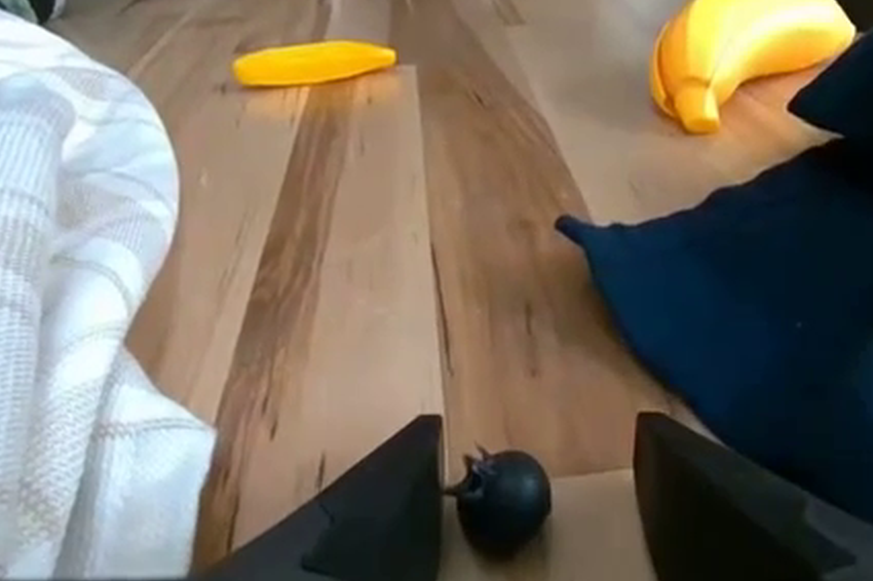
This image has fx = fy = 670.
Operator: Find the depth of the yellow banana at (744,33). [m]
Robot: I'd estimate 0.224 meters.
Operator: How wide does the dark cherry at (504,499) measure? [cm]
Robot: I'd say 1.5 centimeters.
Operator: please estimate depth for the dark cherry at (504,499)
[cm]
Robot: Looks like 10.0 centimeters.
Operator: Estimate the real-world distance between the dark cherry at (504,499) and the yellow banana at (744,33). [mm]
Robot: They're about 196 millimeters apart.
